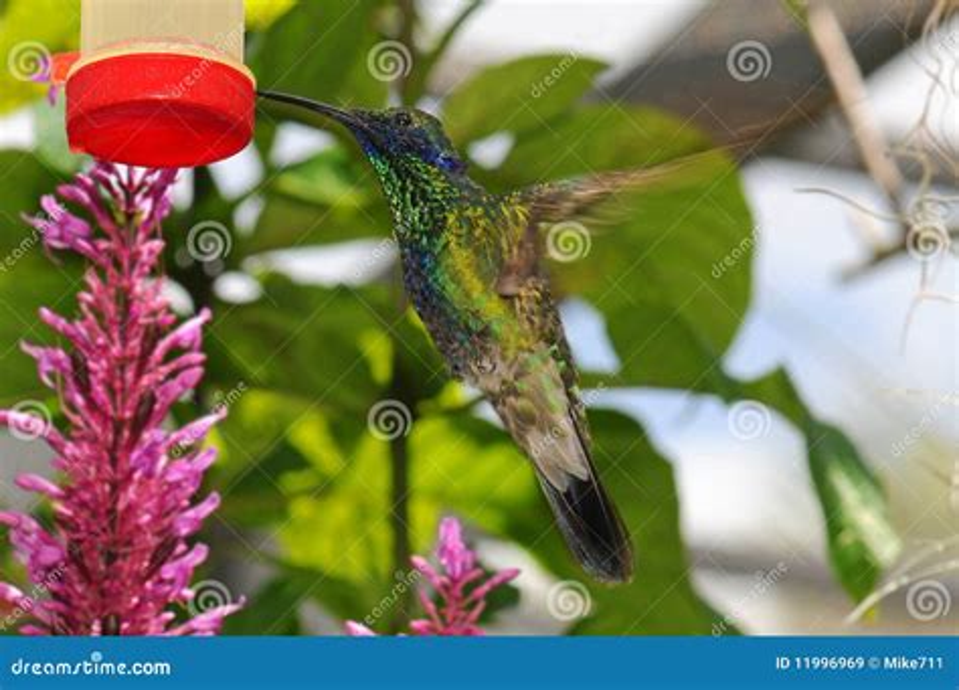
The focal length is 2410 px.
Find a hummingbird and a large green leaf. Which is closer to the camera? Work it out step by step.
Hummingbird: pixel (494, 306), depth: about 52.2 cm
Large green leaf: pixel (650, 241), depth: about 58.8 cm
Compare the depths: 52.2 < 58.8
Closer: hummingbird
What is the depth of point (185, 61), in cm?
49.1
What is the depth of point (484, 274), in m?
0.53
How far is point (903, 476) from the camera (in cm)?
60.3
